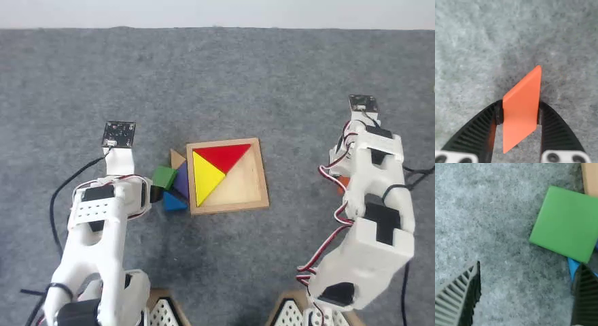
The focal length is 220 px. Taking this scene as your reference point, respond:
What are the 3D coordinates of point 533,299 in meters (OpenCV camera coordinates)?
(0.010, 0.034, 0.142)

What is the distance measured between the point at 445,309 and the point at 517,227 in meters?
0.07

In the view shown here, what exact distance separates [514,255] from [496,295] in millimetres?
28

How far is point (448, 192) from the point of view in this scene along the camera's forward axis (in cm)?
13.6

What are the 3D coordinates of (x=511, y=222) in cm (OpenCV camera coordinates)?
(-0.3, -1.4, 13.7)

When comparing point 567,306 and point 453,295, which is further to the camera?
point 567,306

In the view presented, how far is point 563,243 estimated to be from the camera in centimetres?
12.6

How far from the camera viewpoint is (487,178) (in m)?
0.13

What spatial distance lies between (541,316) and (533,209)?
67 millimetres

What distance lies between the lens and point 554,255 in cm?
13.9

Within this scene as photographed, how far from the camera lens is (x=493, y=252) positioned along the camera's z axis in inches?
5.47

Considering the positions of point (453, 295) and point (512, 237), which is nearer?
point (453, 295)

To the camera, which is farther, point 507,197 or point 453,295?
point 507,197

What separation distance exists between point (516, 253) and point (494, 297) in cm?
3.1

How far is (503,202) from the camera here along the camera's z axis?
0.14m

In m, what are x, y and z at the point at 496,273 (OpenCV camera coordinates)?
(-0.013, 0.018, 0.141)

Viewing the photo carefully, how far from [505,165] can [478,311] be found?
0.09 meters

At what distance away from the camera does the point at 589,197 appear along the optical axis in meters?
0.12

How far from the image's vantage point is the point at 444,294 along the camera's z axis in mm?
93

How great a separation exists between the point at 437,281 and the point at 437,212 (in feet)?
0.14

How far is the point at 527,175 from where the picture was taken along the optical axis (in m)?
0.13
